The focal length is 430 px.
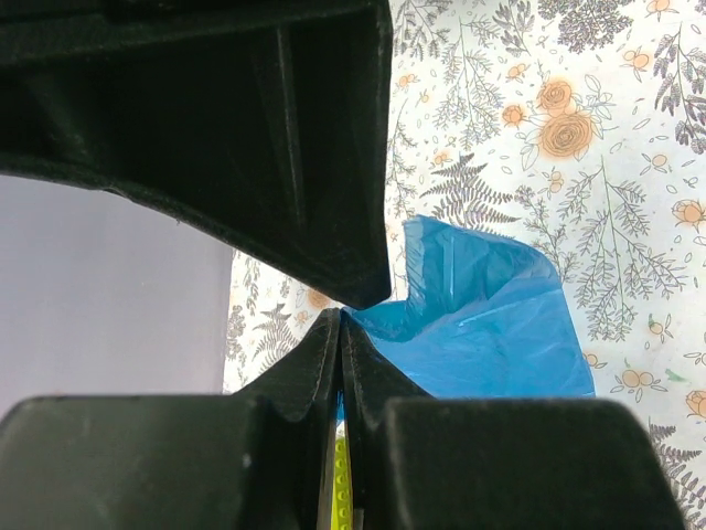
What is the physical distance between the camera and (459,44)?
46.8 cm

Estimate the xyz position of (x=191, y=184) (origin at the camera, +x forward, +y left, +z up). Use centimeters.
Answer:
(8.4, 3.0, 1.6)

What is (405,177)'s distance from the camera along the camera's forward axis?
1.599ft

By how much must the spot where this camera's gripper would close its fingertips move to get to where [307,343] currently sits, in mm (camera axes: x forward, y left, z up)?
(-41, 8, -1)

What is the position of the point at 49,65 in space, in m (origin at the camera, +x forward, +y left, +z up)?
(0.061, 0.042, 0.029)

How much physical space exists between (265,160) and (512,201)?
36.4 cm

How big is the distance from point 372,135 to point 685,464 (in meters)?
0.355

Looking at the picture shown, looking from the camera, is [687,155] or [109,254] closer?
[687,155]

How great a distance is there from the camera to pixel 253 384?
0.275ft

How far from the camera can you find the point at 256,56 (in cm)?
8.3

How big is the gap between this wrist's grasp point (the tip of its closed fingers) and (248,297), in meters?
0.496

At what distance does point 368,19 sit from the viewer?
8.6cm

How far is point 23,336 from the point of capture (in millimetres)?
463

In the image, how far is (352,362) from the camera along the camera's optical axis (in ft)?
0.313

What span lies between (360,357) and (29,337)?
1.669 ft

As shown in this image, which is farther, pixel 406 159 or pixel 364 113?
pixel 406 159

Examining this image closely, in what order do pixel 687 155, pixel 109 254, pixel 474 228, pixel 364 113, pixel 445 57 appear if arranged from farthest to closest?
pixel 109 254, pixel 445 57, pixel 474 228, pixel 687 155, pixel 364 113

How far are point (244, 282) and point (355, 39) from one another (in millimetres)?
571

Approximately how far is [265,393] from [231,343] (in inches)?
22.99

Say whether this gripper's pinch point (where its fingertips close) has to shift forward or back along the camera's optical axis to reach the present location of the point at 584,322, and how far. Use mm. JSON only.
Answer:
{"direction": "forward", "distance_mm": 208}

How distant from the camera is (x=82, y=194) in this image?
52.5 centimetres

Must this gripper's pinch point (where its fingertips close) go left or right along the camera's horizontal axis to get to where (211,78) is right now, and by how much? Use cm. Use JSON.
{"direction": "left", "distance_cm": 2.3}

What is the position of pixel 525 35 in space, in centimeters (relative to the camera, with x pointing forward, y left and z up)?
(42.3, -17.9, 23.0)

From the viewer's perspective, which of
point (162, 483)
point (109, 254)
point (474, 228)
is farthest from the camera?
point (109, 254)

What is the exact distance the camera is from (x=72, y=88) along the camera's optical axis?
2.57 inches
